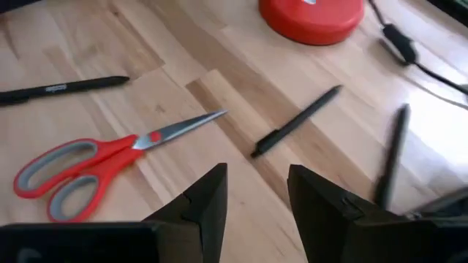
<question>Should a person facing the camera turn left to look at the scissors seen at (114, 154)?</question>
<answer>no</answer>
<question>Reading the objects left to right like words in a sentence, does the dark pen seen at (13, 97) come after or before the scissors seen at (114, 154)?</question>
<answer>before</answer>
